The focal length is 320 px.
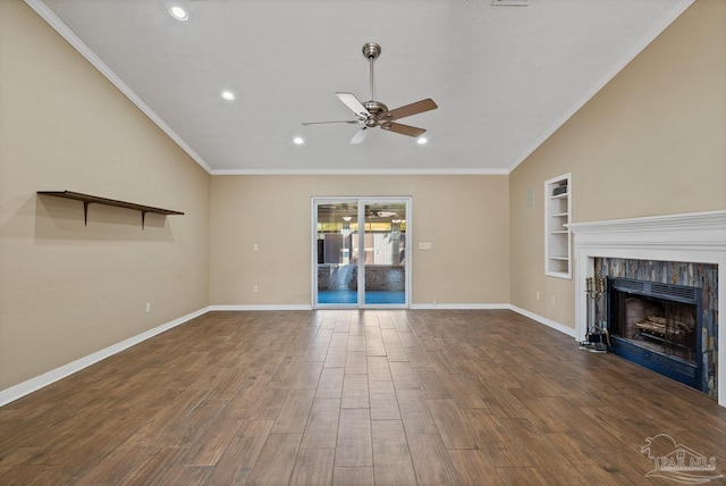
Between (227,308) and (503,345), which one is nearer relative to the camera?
(503,345)

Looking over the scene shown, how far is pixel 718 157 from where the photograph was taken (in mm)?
2436

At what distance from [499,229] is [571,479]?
15.7 feet

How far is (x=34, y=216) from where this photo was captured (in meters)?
2.68

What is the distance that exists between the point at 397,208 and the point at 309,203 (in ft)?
5.40

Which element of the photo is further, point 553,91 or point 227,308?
point 227,308

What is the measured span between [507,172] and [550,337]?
3.13 meters

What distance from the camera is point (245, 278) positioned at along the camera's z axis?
5.89 m

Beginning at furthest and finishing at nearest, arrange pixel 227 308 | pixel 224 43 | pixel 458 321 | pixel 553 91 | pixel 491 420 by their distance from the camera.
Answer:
1. pixel 227 308
2. pixel 458 321
3. pixel 553 91
4. pixel 224 43
5. pixel 491 420

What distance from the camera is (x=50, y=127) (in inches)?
111

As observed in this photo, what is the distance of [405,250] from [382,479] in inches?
177

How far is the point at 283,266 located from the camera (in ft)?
19.4

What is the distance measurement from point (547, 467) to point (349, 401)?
1310 mm

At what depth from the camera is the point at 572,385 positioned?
8.87 ft

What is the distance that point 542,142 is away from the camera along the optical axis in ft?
15.7

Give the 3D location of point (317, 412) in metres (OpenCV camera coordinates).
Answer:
(-0.33, 1.20, 2.28)

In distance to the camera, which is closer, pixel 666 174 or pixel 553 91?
pixel 666 174

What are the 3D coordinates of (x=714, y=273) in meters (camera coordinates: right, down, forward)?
(2.76, 0.24, 2.53)

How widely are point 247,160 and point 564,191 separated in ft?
16.3

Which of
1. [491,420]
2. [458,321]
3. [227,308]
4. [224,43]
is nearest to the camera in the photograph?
[491,420]

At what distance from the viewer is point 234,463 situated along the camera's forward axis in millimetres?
1741

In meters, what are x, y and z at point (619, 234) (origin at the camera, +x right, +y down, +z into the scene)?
(2.61, -0.09, 3.27)

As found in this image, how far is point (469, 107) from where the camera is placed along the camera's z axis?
4039mm
